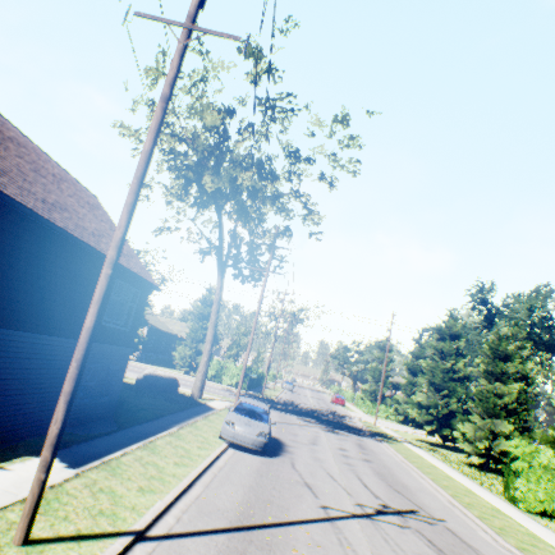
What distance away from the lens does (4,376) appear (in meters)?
11.9

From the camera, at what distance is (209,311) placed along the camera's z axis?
4807cm

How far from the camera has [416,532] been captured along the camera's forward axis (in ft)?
38.2

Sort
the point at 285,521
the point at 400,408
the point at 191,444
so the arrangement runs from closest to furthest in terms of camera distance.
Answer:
the point at 285,521 < the point at 191,444 < the point at 400,408

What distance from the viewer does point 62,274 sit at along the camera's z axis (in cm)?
1362

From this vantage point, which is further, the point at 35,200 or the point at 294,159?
the point at 294,159

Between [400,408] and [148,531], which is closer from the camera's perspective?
[148,531]

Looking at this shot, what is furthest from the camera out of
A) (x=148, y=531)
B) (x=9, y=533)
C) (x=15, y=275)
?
(x=15, y=275)

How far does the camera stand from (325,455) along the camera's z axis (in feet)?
63.8

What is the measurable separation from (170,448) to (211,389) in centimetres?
2508

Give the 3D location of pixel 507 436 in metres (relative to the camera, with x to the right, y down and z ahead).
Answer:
(14.91, 10.42, 28.60)

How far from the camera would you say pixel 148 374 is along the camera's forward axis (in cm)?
2729

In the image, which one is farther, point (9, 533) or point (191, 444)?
point (191, 444)

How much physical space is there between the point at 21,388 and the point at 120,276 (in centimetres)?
639

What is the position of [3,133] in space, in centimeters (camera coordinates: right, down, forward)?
(-992, -519, 1384)

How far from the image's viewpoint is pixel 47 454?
5843 millimetres

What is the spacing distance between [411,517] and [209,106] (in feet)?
74.5

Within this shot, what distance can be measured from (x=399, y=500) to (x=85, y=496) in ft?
36.4

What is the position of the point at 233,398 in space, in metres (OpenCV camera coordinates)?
(-3.88, 10.17, 34.71)

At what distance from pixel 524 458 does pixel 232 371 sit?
3124cm

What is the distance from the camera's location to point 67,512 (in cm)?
695

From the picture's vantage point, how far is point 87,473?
8.92 metres

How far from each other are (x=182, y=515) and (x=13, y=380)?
7.63 metres
